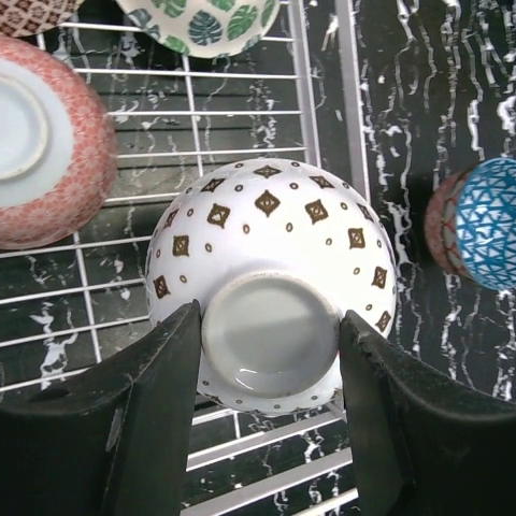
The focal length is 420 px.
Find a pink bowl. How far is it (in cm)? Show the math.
Location: (27, 198)
Edge pixels: (27, 44), (27, 247)
Apparent size = 247 − 44 = 203 px
Actual size ≈ 10.5 cm
Depth = focal length × actual size / apparent size = 420 × 10.5 / 203 = 21.7 cm
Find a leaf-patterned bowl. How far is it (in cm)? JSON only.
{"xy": [205, 29], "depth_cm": 25.7}
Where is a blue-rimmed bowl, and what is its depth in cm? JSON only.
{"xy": [500, 220], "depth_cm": 42.0}
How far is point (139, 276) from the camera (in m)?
0.32
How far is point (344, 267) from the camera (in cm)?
15.2
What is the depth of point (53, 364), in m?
0.30
